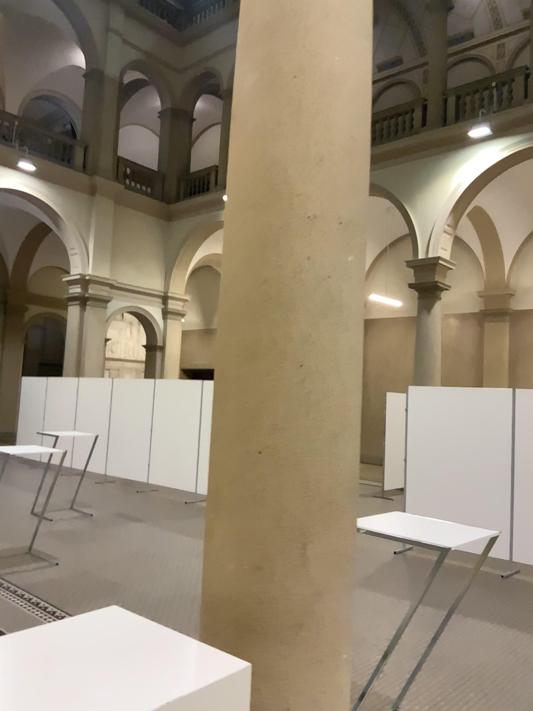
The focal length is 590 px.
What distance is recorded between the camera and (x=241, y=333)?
1953 millimetres

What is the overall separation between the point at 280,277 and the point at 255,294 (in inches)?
3.9

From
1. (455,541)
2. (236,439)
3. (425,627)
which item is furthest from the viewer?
(425,627)

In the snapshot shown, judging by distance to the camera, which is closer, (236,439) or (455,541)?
(236,439)

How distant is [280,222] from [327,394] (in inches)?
23.0

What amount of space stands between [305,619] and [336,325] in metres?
0.93

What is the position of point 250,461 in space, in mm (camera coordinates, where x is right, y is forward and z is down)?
(-50, 1902, 362)

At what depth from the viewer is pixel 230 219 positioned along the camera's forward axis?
2.08 m

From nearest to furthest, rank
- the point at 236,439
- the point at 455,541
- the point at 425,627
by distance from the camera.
the point at 236,439 → the point at 455,541 → the point at 425,627

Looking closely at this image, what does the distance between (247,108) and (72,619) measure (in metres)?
1.73

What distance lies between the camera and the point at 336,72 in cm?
202

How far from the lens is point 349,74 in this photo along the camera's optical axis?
2053mm

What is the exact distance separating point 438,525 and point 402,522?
0.18m

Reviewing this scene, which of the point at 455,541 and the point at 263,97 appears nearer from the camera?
the point at 263,97

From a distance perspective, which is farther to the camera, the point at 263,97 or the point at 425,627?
the point at 425,627

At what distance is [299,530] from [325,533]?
0.30 ft

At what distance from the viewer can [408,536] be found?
9.15ft

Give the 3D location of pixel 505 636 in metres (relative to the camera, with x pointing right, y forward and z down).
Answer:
(1.78, 4.41, 2.14)

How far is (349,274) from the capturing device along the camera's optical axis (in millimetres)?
2025

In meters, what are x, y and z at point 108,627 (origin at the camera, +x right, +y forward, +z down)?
(-0.45, 1.70, 0.80)

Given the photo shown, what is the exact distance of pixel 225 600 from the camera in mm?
1890

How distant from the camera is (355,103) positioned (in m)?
2.07

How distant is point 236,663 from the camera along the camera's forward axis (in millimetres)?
1553
